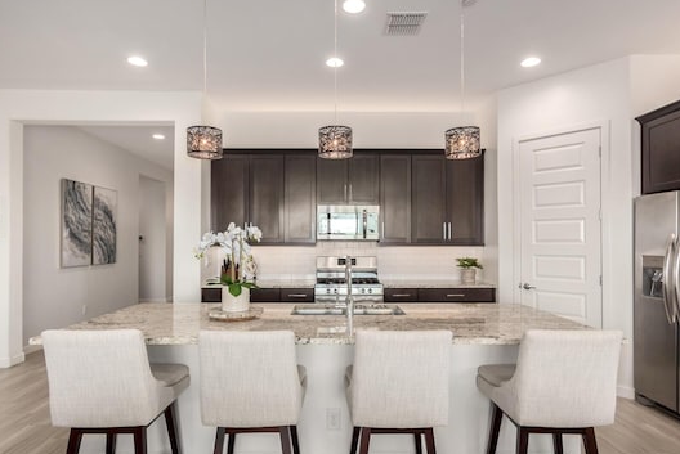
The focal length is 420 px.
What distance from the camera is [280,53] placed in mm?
3598

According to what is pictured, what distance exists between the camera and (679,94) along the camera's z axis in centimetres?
375

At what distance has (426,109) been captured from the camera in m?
5.21

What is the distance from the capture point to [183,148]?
436 cm

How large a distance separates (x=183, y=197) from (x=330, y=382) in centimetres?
283

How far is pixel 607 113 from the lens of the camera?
3.83m

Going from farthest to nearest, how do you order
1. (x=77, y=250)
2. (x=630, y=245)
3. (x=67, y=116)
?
1. (x=77, y=250)
2. (x=67, y=116)
3. (x=630, y=245)

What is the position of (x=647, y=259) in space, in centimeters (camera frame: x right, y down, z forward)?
(247, 26, 342)

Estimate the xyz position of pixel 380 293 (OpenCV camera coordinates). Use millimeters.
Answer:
(437, 727, 4548)

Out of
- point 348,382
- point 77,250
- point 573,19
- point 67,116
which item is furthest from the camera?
point 77,250

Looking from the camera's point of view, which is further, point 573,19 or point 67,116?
point 67,116

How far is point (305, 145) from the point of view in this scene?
5.10m

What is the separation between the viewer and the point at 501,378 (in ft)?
6.96

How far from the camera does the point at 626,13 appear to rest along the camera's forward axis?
3031mm

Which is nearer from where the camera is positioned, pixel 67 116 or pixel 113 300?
pixel 67 116

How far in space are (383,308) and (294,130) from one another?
120 inches

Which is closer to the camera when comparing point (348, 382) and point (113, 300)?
point (348, 382)

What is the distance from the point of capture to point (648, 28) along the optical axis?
10.7 feet

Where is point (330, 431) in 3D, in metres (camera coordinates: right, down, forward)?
(-0.05, 1.16, 2.35)

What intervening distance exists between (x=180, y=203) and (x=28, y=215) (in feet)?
7.07

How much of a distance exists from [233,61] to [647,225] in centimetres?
371

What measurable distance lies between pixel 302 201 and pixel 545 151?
8.49ft

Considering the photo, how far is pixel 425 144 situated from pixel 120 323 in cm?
402
